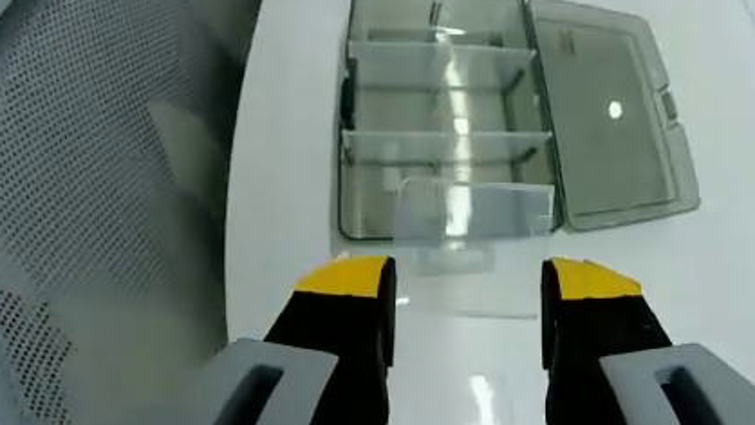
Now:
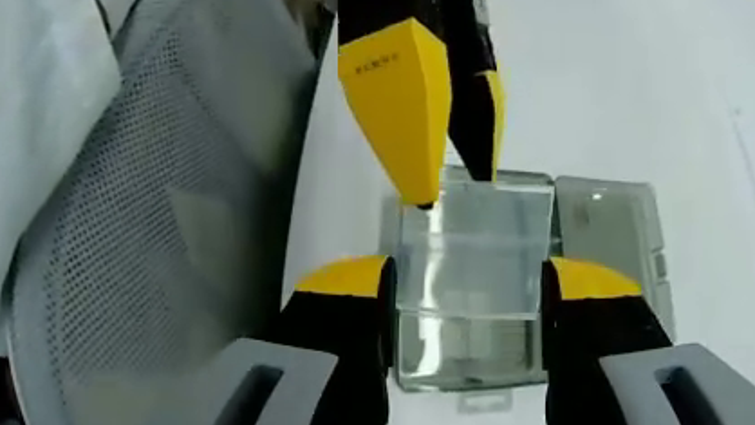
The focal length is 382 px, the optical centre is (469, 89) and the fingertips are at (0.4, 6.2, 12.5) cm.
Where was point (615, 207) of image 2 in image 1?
[605, 37]
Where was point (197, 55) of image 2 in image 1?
out of view
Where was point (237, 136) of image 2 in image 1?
[193, 2]
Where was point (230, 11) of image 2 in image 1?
out of view
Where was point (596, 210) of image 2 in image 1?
[583, 39]
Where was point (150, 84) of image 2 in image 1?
out of view
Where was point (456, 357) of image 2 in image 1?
[430, 214]
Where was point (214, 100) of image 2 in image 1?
out of view
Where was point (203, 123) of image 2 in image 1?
out of view
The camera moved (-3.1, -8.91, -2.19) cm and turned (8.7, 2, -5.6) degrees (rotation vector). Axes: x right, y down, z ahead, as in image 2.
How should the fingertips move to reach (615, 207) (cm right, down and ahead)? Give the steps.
In image 1: (605, 37)
Lens distortion: too large to triangulate
Estimated depth ≈ 31.2 cm
Right of the camera ≈ 13.0 cm
Down from the camera ≈ 10.5 cm
Offset = (right, down, depth) - fingertips = (13.0, 10.5, 31.2) - (0.4, 6.2, 12.5) = (12.6, 4.3, 18.7) cm
If I closed now, would that point be between the fingertips? no
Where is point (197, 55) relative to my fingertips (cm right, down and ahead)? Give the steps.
In image 1: out of view, so can't triangulate
Estimated depth ≈ 20.4 cm
Right of the camera ≈ -17.8 cm
Down from the camera ≈ -2.3 cm
Offset = (right, down, depth) - fingertips = (-17.8, -2.3, 20.4) - (0.4, 6.2, 12.5) = (-18.2, -8.5, 7.9) cm
If I closed now, would that point be between the fingertips? no
